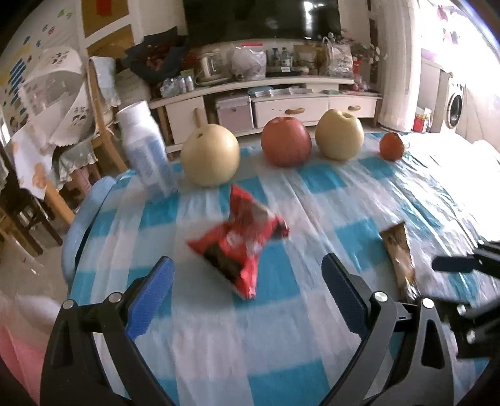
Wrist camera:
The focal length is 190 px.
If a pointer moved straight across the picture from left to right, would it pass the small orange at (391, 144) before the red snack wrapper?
No
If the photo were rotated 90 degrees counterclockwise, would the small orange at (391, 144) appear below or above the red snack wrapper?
Above
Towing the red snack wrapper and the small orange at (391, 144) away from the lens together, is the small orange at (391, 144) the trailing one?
No
